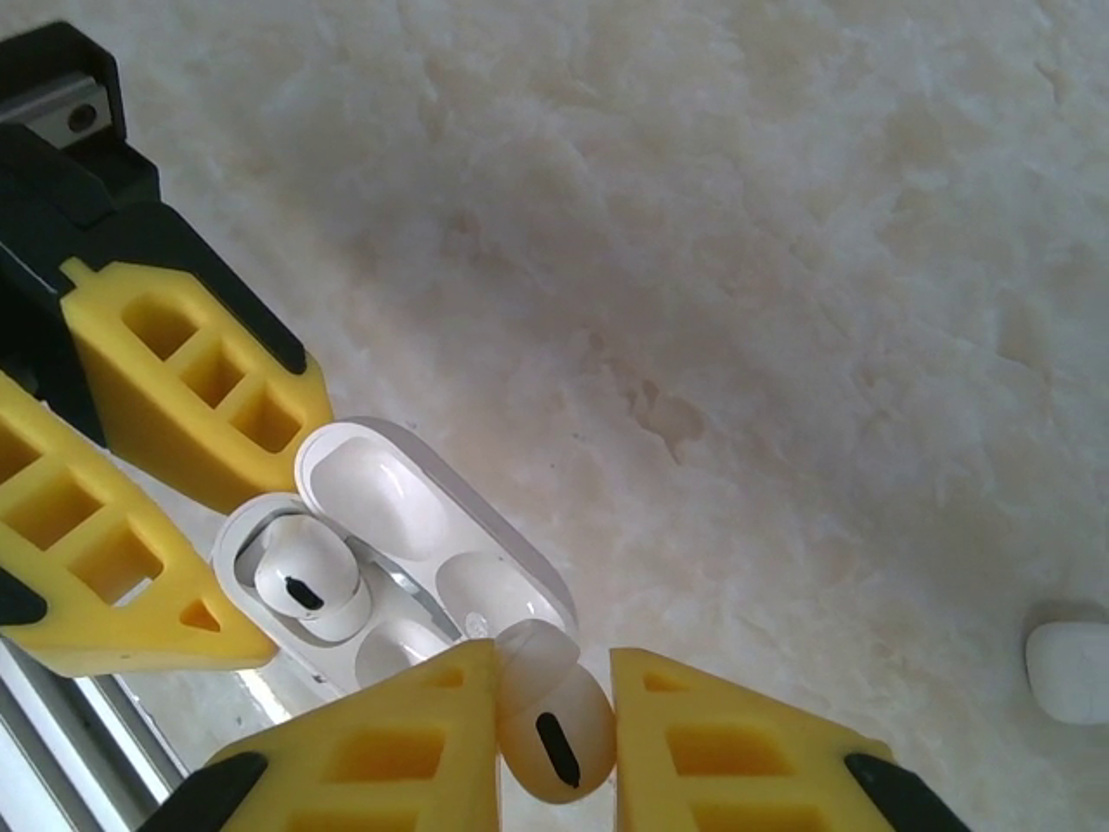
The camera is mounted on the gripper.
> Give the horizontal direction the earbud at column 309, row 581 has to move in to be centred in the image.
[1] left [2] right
2
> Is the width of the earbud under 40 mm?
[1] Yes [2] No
1
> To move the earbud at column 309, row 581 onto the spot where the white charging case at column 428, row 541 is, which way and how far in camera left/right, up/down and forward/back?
17 mm to the right, then 5 mm up, then 10 mm forward
